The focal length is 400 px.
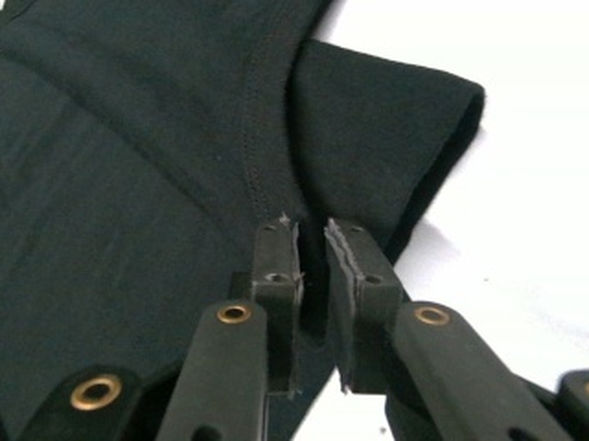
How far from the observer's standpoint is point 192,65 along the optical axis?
16.8cm

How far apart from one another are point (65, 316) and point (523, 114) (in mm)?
196

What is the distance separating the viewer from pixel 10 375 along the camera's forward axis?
185 mm

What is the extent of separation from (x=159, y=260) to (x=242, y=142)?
6.2cm

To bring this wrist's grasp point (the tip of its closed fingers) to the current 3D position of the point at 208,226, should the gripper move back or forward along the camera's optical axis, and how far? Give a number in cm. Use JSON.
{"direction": "forward", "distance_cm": 3.2}

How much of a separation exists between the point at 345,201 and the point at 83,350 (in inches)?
5.29

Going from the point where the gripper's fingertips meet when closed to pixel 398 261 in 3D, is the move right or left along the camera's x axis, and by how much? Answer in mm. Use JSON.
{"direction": "right", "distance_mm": 25}

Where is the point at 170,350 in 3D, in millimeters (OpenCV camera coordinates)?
(-42, 44, 133)

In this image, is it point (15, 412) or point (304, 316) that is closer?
point (304, 316)

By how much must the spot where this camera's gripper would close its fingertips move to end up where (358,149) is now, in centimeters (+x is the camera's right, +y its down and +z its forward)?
(1.5, -2.5, -0.5)

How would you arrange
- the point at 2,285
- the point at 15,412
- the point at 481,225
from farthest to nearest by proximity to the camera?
1. the point at 2,285
2. the point at 15,412
3. the point at 481,225

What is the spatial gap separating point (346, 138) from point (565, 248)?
0.200 feet

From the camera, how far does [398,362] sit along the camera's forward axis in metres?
0.062

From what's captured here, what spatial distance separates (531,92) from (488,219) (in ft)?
0.126

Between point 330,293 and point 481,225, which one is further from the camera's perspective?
point 481,225

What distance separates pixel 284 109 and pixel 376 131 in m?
0.033

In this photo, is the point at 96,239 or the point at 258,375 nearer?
the point at 258,375

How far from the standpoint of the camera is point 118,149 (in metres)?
0.190

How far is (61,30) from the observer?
24.1cm

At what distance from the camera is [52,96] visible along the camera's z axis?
0.780 ft

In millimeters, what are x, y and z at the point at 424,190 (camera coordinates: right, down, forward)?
(32, -7, 101)

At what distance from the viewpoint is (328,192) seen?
4.35 inches

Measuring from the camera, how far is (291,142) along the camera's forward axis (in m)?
0.121

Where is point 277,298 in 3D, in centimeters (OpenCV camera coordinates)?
(-0.3, 1.5, 7.5)

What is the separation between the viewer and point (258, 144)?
0.125 metres

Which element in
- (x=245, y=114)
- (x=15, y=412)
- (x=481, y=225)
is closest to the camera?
(x=481, y=225)

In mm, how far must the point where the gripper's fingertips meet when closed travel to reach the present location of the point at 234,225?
27
